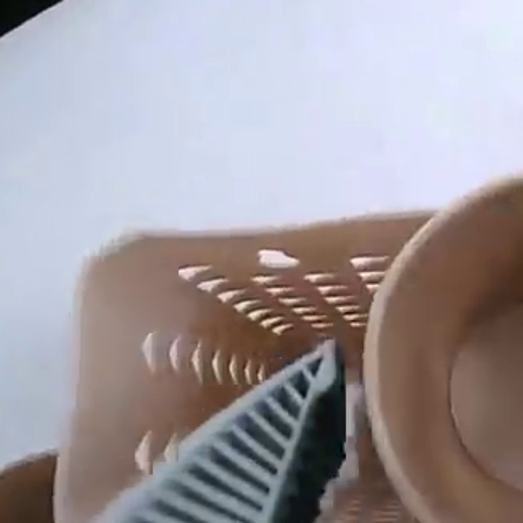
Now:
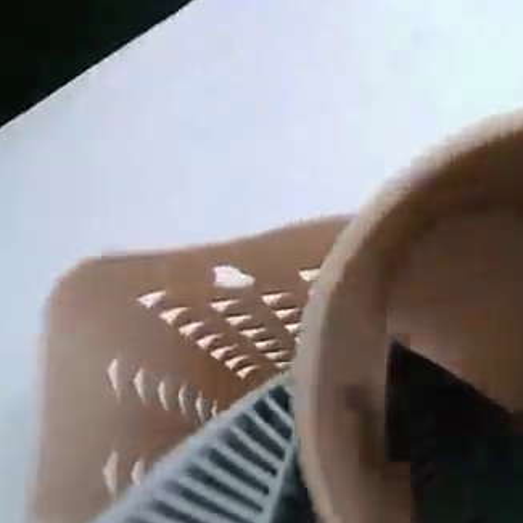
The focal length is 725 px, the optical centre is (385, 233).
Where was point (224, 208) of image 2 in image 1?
[260, 143]
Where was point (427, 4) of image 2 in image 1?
out of view
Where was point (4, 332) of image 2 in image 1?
[21, 254]
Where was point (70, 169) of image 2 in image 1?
[94, 84]
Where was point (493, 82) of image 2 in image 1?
out of view
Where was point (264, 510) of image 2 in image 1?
on the gripper
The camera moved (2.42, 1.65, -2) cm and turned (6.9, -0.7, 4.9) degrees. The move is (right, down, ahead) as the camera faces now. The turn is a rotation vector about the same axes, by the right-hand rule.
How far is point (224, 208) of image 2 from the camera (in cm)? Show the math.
In image 1: (260, 143)
Lens distortion: small
Without the rotation = (260, 143) rotated by (-6.9, 0.7, -4.9) degrees = (266, 241)
Shift in x = 266 − 224 = 42 px
Pixels from centre = 266 − 385 = -119 px
Depth = (focal length × move right − pixels from centre × move ahead) / shift = (725 × 2.42 − (-119) × (-2)) / 42 = (1754.5 − 238) / 42 = 1516.5 / 42 = 36.1 cm
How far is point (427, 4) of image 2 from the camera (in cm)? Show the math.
In image 1: out of view, so can't triangulate
Depth ≈ 39.1 cm
